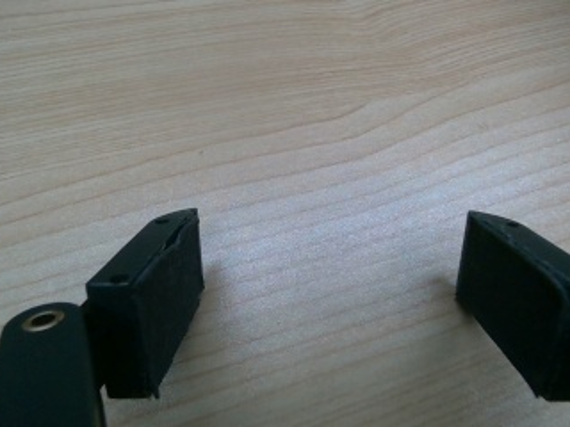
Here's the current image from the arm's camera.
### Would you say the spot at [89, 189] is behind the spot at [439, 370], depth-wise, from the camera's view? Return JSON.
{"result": true}

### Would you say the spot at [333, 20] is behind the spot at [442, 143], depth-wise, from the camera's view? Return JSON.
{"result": true}

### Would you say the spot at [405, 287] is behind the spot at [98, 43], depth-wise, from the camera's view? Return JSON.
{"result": false}

